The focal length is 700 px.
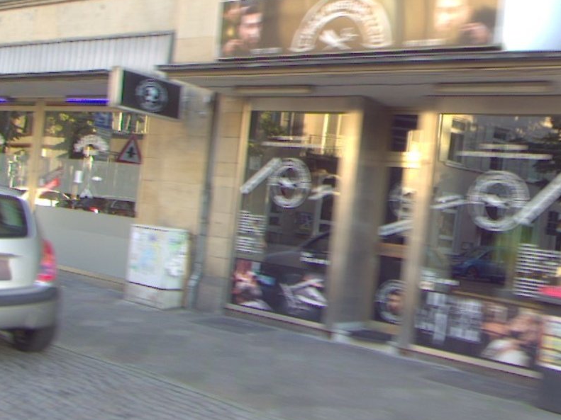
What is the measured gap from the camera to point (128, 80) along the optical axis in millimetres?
9624

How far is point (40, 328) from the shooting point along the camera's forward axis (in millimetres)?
6642

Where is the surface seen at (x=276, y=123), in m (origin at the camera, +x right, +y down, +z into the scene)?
(-0.03, -1.14, 9.97)

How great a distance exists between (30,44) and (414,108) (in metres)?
7.87

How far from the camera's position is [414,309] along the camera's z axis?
296 inches

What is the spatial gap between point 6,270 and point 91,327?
6.93 feet

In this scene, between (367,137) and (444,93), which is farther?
(367,137)

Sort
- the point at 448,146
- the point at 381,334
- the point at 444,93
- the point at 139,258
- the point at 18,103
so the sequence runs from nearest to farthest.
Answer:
the point at 444,93 → the point at 448,146 → the point at 381,334 → the point at 139,258 → the point at 18,103

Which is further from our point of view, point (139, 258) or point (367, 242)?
point (139, 258)

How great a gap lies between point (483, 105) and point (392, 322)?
2.77 metres

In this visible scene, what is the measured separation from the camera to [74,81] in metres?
10.6

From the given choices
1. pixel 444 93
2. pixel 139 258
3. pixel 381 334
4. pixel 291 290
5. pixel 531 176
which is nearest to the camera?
pixel 444 93

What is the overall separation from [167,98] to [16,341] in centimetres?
402

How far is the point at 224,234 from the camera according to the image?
32.0 ft

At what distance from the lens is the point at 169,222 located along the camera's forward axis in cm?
1041

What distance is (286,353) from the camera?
759cm

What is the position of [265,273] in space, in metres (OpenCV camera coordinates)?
(-0.17, 0.79, 9.21)

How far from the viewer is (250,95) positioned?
8906 mm

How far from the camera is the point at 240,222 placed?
960 cm

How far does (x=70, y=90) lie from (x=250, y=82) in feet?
13.4

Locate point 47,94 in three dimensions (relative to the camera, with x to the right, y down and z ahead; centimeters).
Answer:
(-362, -175, 1247)

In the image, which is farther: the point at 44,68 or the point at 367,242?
the point at 44,68

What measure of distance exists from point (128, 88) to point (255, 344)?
12.0 ft
